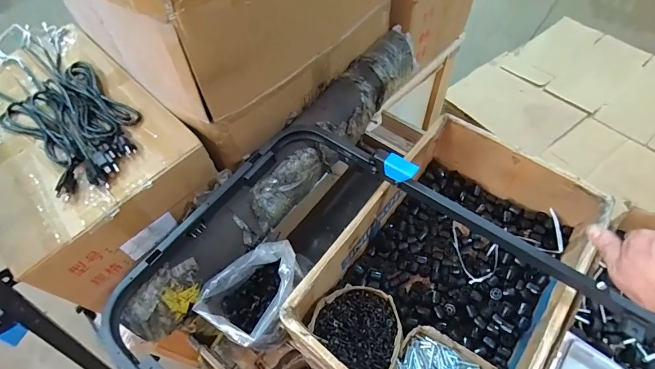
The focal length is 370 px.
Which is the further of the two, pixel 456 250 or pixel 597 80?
pixel 597 80

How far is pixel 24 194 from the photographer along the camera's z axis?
62.5 cm

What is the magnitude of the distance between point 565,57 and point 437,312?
1.84 metres

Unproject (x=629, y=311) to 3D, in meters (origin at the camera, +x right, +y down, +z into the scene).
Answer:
(0.422, 0.177, 0.515)

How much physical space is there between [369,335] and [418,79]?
2.608ft

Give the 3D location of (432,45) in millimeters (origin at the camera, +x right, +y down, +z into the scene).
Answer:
(305, -401, 1070)

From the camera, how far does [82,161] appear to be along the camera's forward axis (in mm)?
636

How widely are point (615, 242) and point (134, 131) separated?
0.76 meters

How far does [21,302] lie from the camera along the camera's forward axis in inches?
23.02

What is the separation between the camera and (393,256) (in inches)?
30.48

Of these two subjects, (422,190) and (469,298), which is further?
(469,298)

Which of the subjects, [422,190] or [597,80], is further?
[597,80]

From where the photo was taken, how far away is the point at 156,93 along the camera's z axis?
70.3 cm

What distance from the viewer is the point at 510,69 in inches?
74.96

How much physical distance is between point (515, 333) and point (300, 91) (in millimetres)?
614

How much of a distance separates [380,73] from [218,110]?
39.5 centimetres

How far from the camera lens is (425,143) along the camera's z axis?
2.391 ft

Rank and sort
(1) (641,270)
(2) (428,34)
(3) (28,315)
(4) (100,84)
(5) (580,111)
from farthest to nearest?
(5) (580,111), (2) (428,34), (4) (100,84), (3) (28,315), (1) (641,270)

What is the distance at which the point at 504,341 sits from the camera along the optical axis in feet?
2.15

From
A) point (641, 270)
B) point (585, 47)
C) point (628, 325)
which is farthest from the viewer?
point (585, 47)

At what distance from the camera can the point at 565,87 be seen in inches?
71.41

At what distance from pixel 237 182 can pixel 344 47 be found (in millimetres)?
381

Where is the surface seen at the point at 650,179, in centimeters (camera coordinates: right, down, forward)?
(134.0, -2.2, 153.1)
